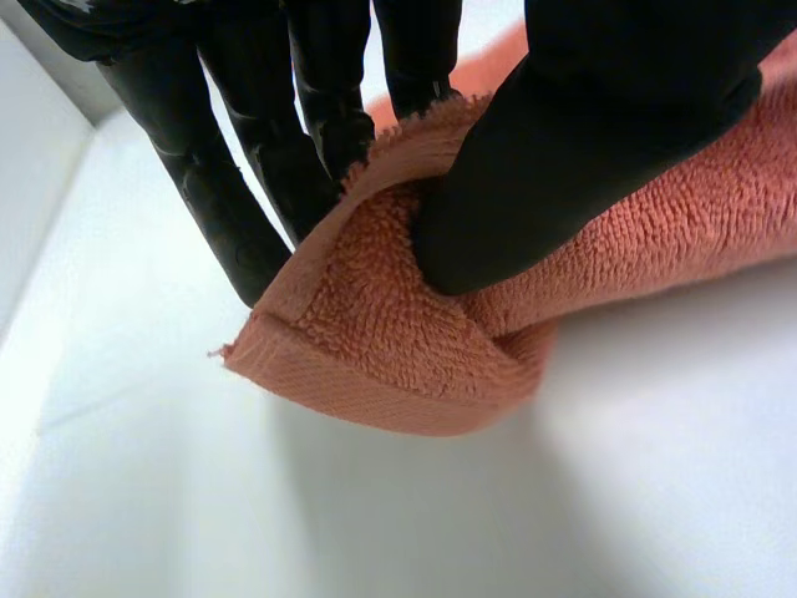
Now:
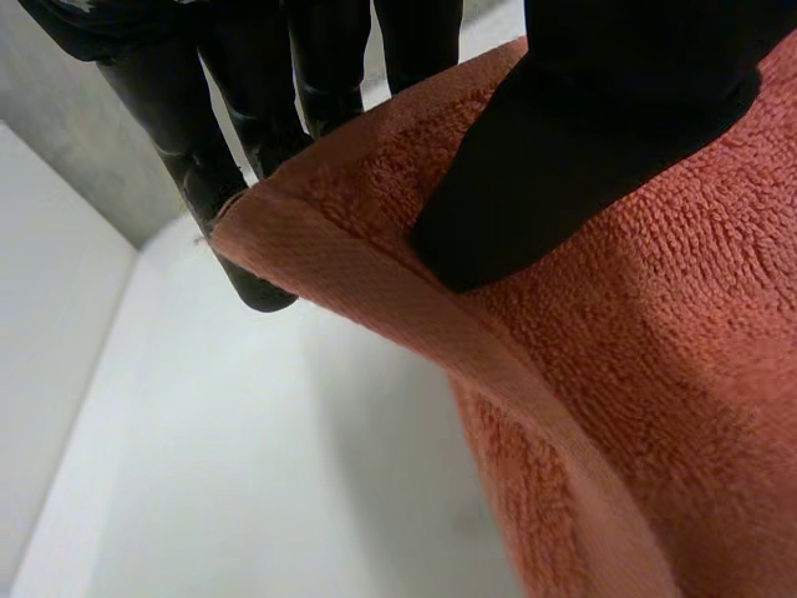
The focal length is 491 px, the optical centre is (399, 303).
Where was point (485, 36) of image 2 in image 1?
out of view
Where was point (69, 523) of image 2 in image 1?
[28, 345]
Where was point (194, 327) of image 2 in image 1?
[148, 201]
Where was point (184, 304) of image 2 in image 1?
[140, 182]
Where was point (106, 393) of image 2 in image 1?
[61, 249]
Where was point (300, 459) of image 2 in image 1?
[229, 305]
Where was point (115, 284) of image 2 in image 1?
[70, 156]
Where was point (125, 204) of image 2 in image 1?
[83, 78]
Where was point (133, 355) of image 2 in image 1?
[89, 221]
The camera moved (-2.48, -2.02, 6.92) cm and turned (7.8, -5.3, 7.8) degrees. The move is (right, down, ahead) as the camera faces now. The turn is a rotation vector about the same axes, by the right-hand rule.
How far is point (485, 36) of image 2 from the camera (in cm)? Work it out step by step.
Same point in image 1: out of view, so can't triangulate
Depth by eye ~ 55.7 cm
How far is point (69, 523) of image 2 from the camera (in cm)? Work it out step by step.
Same point in image 1: (28, 345)
Lens distortion: small
Corrected for the turn = (28, 345) rotated by (-7.8, 5.3, -7.8) degrees = (99, 454)
Disparity in y = 454 - 523 = -69 px
Pixels from centre = 454 - 303 = 151 px
Depth = (focal length * move down - pixels from centre * move ahead) / disparity = (491 * (-2.02) - 151 * 6.92) / (-69) = (-991.82 - 1044.92) / (-69) = -2036.74 / (-69) = 29.5 cm
